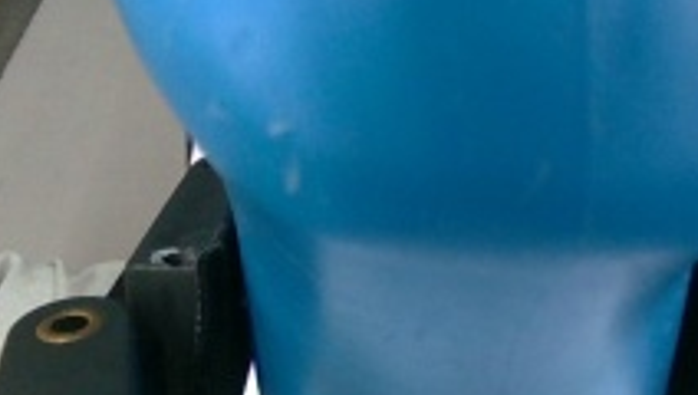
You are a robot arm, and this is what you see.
* **depth at the surface at 334,390:** 70 mm.
* **depth of the surface at 383,383:** 66 mm.
* **range to the surface at 57,143:** 1209 mm.
* **far object the surface at 544,146 vs the surface at 169,343:** The surface at 169,343.
* **lens-to-surface at 116,311 distance:** 72 mm.
* **camera range to the surface at 218,288:** 80 mm.
